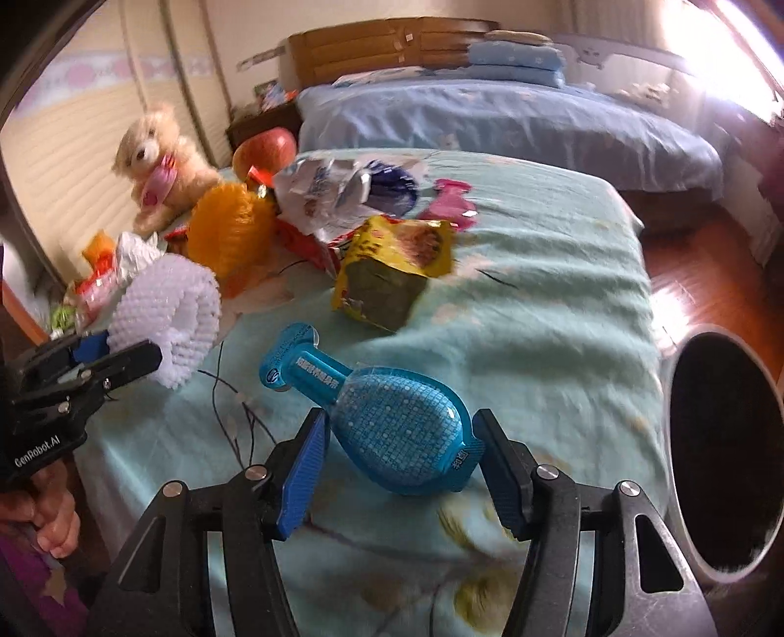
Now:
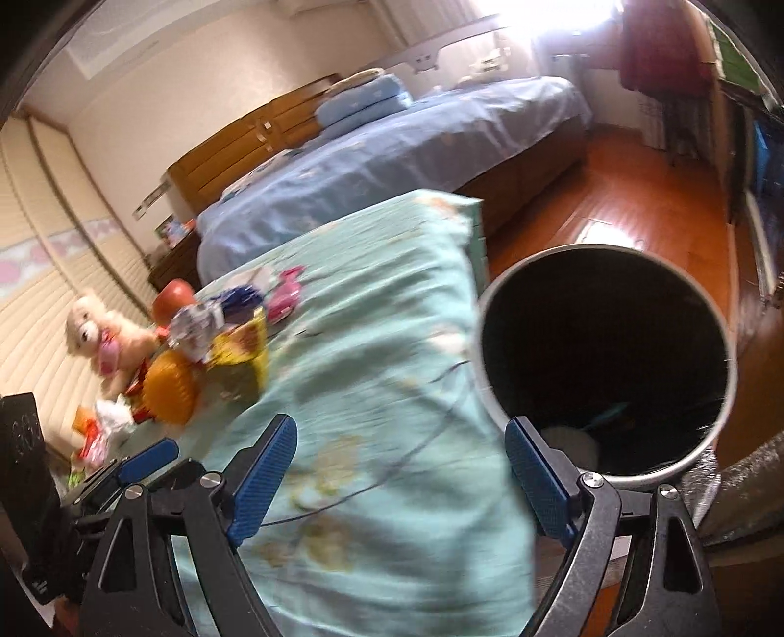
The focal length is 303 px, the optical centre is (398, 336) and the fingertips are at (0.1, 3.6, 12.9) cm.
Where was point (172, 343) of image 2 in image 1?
[262, 195]
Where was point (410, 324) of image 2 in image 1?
[634, 343]
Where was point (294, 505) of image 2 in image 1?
[453, 534]
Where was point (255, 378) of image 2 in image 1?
[409, 303]
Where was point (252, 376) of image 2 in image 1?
[405, 297]
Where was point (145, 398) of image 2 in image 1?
[187, 248]
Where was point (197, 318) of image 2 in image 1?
[334, 177]
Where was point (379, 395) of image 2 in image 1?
[597, 417]
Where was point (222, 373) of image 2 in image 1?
[369, 273]
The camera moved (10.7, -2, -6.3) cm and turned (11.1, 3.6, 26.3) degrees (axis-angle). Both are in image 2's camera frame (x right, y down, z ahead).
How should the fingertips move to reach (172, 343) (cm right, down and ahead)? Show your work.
Match in image 1: (262, 195)
Lens distortion: too large to triangulate
Depth ≈ 23.8 cm
Right of the camera ≈ -22.4 cm
Down from the camera ≈ 0.7 cm
Offset = (right, down, depth) - fingertips = (-22.4, 0.7, 23.8) - (0.1, 3.6, 12.9) = (-22.5, -2.9, 10.9) cm
If I closed now, would that point be between the fingertips? no
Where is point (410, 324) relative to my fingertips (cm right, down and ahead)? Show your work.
Match in image 1: (634, 343)
Lens distortion: too large to triangulate
Depth ≈ 20.4 cm
Right of the camera = (x - centre x) · depth / focal length = (410 - 398) · 20.4 / 303 = 0.8 cm
Down from the camera = (y - centre y) · depth / focal length = (324 - 336) · 20.4 / 303 = -0.8 cm
Offset = (right, down, depth) - fingertips = (0.8, -0.8, 20.4) - (0.1, 3.6, 12.9) = (0.7, -4.4, 7.5) cm
If I closed now, would that point be between the fingertips? no
